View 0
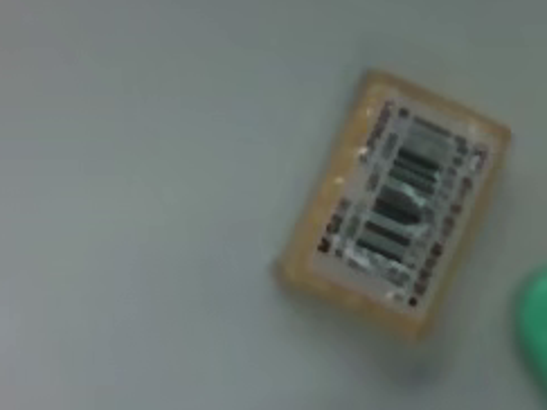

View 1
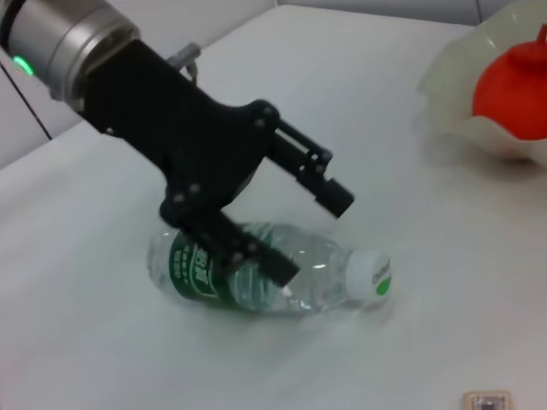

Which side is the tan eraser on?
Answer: right
